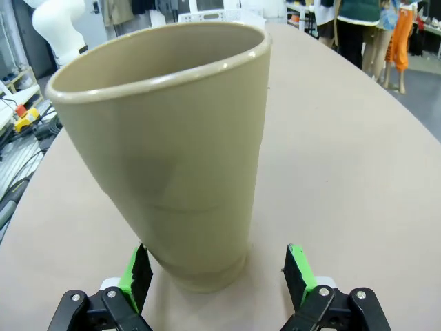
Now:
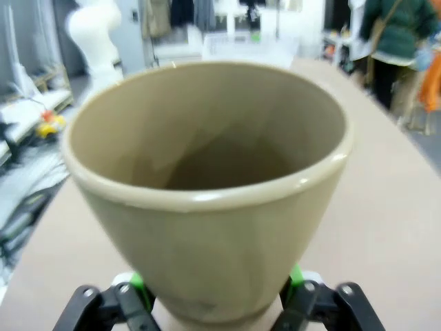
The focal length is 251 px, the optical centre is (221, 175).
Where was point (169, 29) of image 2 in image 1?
[132, 16]
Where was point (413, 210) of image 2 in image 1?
[387, 137]
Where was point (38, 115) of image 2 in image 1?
[10, 112]
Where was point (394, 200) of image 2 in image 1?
[366, 129]
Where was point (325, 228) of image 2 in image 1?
[300, 156]
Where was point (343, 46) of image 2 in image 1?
[308, 13]
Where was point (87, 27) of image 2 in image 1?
[51, 16]
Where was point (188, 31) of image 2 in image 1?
[151, 16]
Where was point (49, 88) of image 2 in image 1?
[17, 90]
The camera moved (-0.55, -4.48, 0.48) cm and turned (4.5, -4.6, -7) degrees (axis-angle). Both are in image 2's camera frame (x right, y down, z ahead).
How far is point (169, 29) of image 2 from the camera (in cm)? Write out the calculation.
Match in image 1: (132, 16)
Lens distortion: too large to triangulate
Depth by eye: about 330.9 cm
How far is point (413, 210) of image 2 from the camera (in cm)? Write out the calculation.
Match in image 1: (387, 137)
Lens distortion: too large to triangulate
Depth by eye: about 25.3 cm
